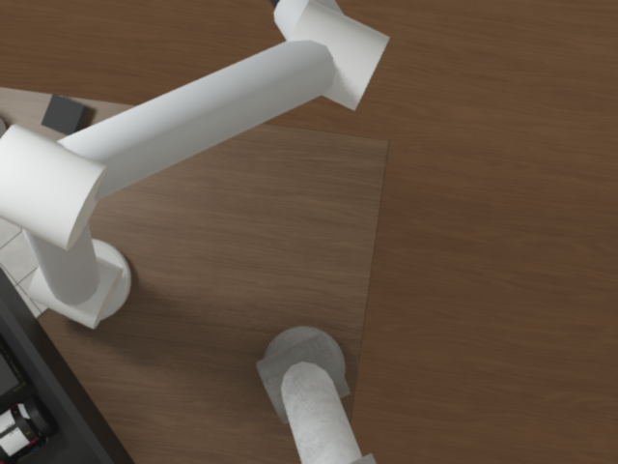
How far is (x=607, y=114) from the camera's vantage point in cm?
295.4

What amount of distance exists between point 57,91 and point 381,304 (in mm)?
722

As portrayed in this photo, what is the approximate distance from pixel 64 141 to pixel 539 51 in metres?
1.73

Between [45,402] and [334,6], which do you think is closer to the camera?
[334,6]

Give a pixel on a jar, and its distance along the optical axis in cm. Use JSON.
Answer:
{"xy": [25, 429], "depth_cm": 194.0}

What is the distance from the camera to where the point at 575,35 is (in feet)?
9.69

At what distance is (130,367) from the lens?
6.585 feet

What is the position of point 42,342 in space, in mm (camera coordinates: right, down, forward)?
(-326, 135, 1942)

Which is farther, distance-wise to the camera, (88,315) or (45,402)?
(45,402)

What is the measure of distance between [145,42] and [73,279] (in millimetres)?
1343

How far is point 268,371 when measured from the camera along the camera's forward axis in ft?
5.98

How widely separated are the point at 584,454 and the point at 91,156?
1.81 m

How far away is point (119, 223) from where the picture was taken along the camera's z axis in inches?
79.00

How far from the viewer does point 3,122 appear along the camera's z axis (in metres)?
2.00

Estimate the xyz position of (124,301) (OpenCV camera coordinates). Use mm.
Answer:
(-231, 86, 1984)

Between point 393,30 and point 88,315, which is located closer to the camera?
point 88,315

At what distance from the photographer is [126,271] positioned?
197.2 centimetres

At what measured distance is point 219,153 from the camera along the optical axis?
2.01 metres
